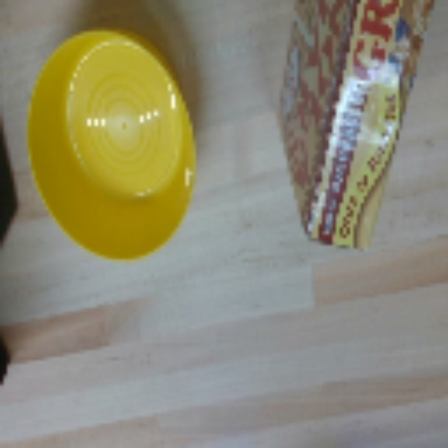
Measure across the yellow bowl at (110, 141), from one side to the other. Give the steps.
Actual size ≈ 12.4 cm
Edge pixels: (29, 145), (194, 145)
Size in the image = 194 − 29 = 165 px
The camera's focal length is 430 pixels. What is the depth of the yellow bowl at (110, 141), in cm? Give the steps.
Depth = focal length × actual size / size in the image = 430 × 12.4 / 165 = 32.3 cm
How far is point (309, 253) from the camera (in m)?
0.39
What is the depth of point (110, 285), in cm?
40.1
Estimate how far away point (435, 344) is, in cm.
41.8
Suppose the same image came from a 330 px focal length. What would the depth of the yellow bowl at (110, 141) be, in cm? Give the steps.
Depth = focal length × actual size / size in the image = 330 × 12.4 / 165 = 24.8 cm
